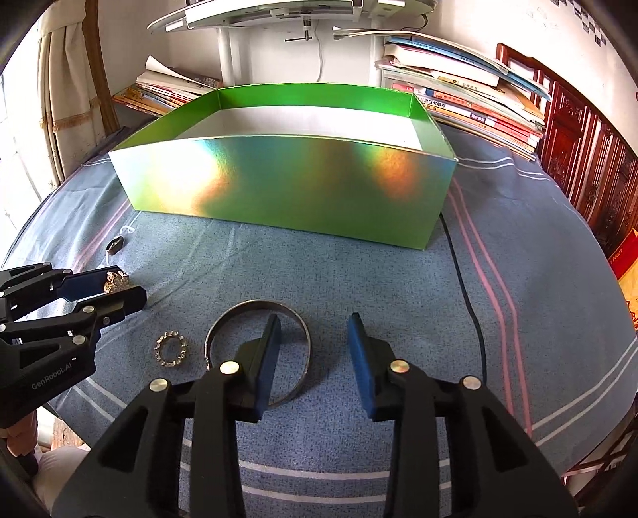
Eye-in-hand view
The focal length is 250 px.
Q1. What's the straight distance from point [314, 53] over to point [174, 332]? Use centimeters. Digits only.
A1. 62.9

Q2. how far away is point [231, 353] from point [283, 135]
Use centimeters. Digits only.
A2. 12.1

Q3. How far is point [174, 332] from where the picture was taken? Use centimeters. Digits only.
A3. 12.1

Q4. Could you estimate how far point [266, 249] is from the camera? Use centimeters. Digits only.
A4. 16.8

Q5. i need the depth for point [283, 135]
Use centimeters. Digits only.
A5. 12.1

